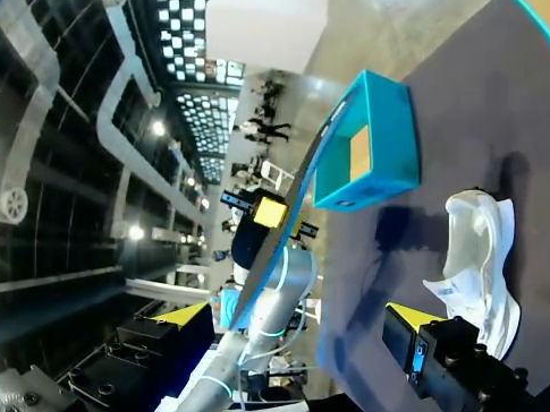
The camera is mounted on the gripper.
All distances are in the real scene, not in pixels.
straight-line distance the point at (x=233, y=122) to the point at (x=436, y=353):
7.88 metres
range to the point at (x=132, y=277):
6.04 metres
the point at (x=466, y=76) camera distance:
0.32 metres
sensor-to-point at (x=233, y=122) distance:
7.31 metres
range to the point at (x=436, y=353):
0.06 metres
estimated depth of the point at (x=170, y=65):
5.81 metres
